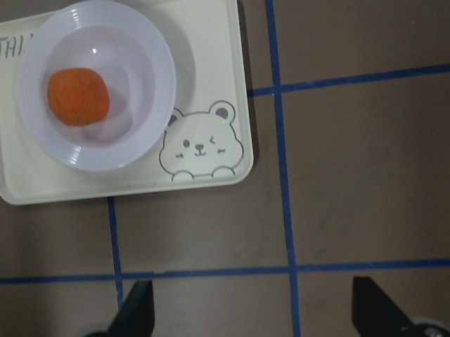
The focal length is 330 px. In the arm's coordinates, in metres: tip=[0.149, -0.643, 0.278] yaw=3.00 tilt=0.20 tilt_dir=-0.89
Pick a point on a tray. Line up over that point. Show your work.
Tray: pixel (200, 31)
Where the gripper would land: (267, 216)
Error right in the image ~ -0.082 m
Error up in the image ~ 0.250 m
Image right, in the arm's axes = (cos(yaw), sin(yaw)) = (cos(3.00), sin(3.00)) = (-0.990, 0.141)
Image up, in the arm's axes = (-sin(yaw), cos(yaw)) = (-0.141, -0.990)
Move = error right * image right + error up * image up = -0.082 * (-0.990, 0.141) + 0.250 * (-0.141, -0.990) = (0.046, -0.259) m
Goal = tip + move = (0.149, -0.643) + (0.046, -0.259) = (0.195, -0.902) m
Distance to move = sqrt(0.046**2 + (-0.259)**2) = 0.263 m
Lined up already (within 0.02 m)? 0.263 >= 0.02, so no
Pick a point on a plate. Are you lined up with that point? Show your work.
Plate: pixel (103, 36)
Where the gripper would land: (267, 216)
Error right in the image ~ -0.212 m
Error up in the image ~ 0.248 m
Image right, in the arm's axes = (cos(yaw), sin(yaw)) = (cos(3.00), sin(3.00)) = (-0.990, 0.141)
Image up, in the arm's axes = (-sin(yaw), cos(yaw)) = (-0.141, -0.990)
Move = error right * image right + error up * image up = -0.212 * (-0.990, 0.141) + 0.248 * (-0.141, -0.990) = (0.175, -0.275) m
Goal = tip + move = (0.149, -0.643) + (0.175, -0.275) = (0.324, -0.918) m
Distance to move = sqrt(0.175**2 + (-0.275)**2) = 0.326 m
Lined up (within 0.02 m)? 0.326 >= 0.02, so no
